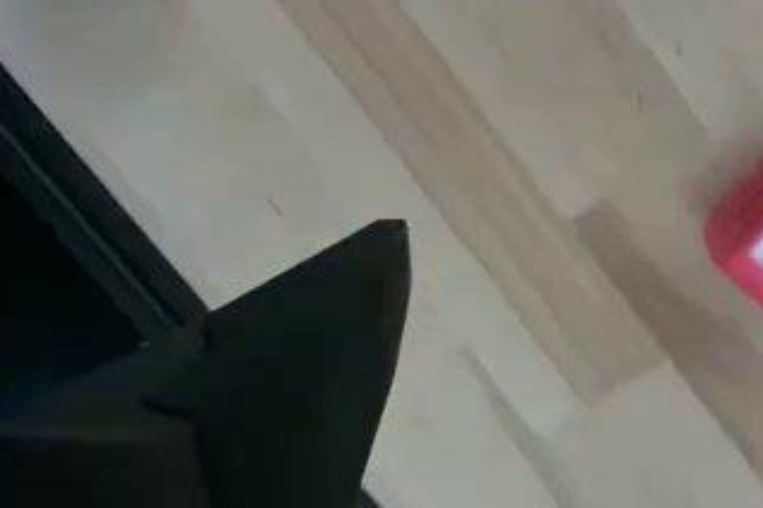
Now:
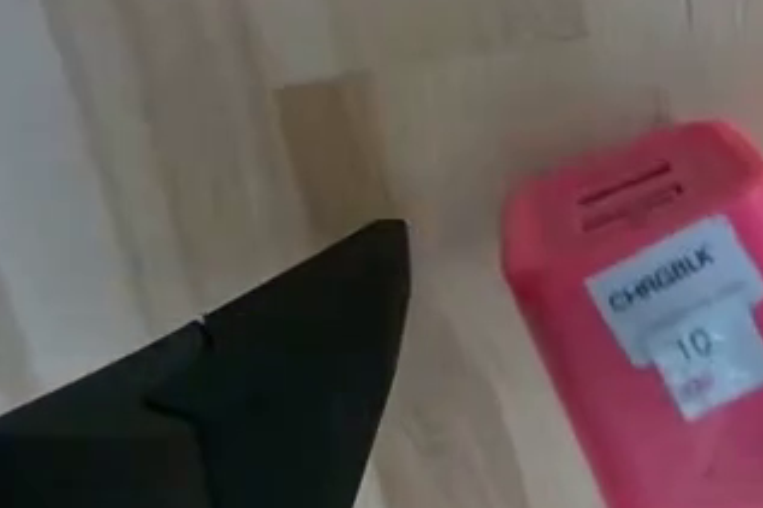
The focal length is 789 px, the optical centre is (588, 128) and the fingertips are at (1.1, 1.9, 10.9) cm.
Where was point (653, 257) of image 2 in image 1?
out of view
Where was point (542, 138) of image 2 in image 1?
[705, 188]
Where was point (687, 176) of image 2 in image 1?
out of view
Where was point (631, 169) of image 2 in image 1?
[753, 189]
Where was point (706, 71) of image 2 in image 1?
out of view
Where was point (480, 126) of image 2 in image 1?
[673, 196]
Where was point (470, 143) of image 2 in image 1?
[672, 207]
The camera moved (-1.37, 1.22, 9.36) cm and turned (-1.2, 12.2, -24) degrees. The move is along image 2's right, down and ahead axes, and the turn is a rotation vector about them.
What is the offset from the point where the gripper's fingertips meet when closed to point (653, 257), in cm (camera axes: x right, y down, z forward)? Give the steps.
Same point in image 1: out of view, so can't triangulate
Depth ≈ 8.1 cm
Right of the camera = (x − centre x) × depth / focal length = (653 − 588) × 8.1 / 789 = 0.7 cm
Down from the camera = (y − centre y) × depth / focal length = (257 − 128) × 8.1 / 789 = 1.3 cm
Offset = (right, down, depth) − fingertips = (0.7, 1.3, 8.1) − (1.1, 1.9, 10.9) = (-0.4, -0.6, -2.8) cm
If I closed now, would that point be between the fingertips? maybe
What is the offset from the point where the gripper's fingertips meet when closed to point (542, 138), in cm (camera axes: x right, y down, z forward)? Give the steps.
Same point in image 1: (705, 188)
Lens distortion: small
Without the rotation = (705, 188) rotated by (1.2, -12.2, 24) degrees = (510, 179)
Parallax in y = 179 − 138 = 41 px
Pixels from centre = 179 − 128 = 51 px
Depth = (focal length × move down − pixels from centre × move ahead) / parallax = (789 × 1.22 − 51 × 9.36) / 41 = (962.58 − 477.36) / 41 = 485.22 / 41 = 11.8 cm
Right of the camera = (x − centre x) × depth / focal length = (542 − 588) × 11.8 / 789 = -0.7 cm
Down from the camera = (y − centre y) × depth / focal length = (138 − 128) × 11.8 / 789 = 0.1 cm
Offset = (right, down, depth) − fingertips = (-0.7, 0.1, 11.8) − (1.1, 1.9, 10.9) = (-1.8, -1.8, 0.9) cm
If I closed now, would that point be between the fingertips? no
